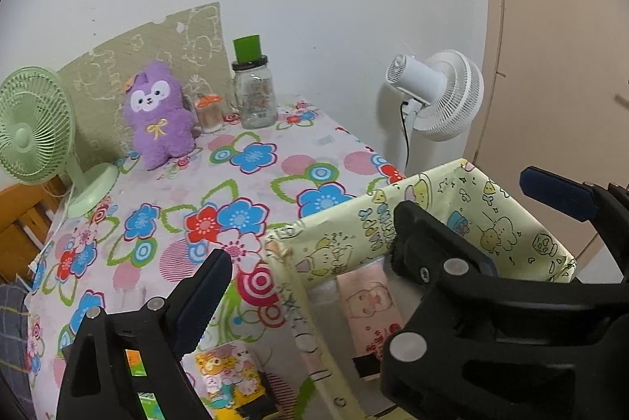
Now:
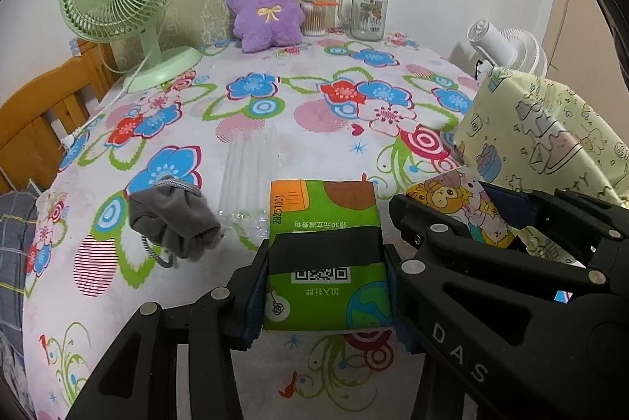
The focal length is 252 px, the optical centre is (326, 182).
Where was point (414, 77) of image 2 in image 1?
[285, 179]
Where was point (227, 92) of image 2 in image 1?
[124, 230]
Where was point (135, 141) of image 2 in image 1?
[71, 280]
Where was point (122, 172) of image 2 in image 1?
[67, 307]
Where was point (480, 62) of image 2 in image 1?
[405, 103]
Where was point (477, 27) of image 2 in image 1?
[394, 65]
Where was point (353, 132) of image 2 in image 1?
hidden
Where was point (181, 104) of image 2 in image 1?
[97, 242]
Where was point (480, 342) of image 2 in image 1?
on the gripper
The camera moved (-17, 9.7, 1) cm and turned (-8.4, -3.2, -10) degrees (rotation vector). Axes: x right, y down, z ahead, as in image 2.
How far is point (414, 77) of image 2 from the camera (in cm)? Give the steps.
Same point in image 1: (285, 179)
Lens distortion: too large to triangulate
Depth ≈ 35.0 cm
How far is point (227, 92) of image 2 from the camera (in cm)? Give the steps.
Same point in image 1: (124, 230)
Lens distortion: too large to triangulate
Depth ≈ 30.3 cm
